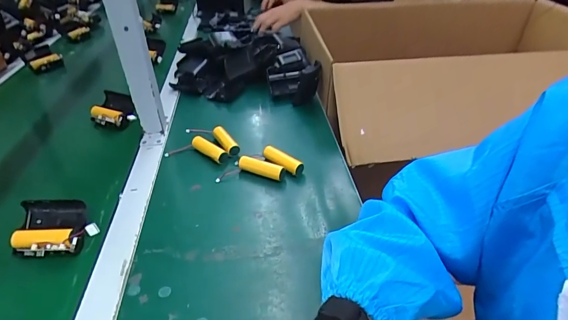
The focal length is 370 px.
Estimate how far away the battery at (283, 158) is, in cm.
58.1
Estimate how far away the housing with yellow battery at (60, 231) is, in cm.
46.1
